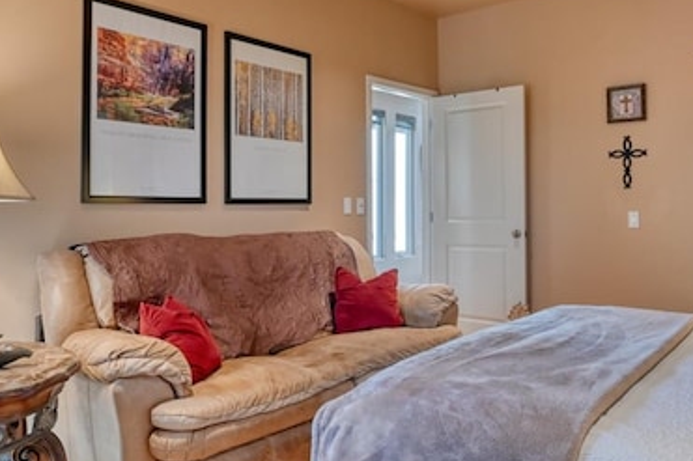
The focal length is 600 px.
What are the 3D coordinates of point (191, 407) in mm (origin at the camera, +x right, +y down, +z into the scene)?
(-515, 587, 2036)

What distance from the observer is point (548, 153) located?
441 cm

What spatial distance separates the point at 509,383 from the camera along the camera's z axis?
1.45 meters

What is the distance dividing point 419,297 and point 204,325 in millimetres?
1266

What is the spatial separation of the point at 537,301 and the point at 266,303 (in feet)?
7.77

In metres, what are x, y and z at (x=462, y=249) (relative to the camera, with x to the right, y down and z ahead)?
(0.92, 0.14, 4.73)

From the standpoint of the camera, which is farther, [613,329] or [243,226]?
[243,226]

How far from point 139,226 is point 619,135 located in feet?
10.5

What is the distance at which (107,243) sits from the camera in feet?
8.64

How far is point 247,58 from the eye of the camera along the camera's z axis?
3.43 meters

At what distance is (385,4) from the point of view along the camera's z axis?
4.44m

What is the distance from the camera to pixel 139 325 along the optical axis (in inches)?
96.7

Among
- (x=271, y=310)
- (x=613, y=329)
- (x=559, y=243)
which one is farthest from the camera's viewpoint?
(x=559, y=243)

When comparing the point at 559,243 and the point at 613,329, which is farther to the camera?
the point at 559,243

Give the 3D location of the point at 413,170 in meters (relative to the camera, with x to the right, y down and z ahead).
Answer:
(0.57, -0.51, 5.01)

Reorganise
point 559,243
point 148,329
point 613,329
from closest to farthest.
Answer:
point 613,329
point 148,329
point 559,243

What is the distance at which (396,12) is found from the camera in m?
4.55

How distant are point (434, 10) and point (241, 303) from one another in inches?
121

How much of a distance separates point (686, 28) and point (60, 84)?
3.72 meters

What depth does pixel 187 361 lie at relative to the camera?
228cm

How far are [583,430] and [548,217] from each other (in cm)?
341

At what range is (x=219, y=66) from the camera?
329cm
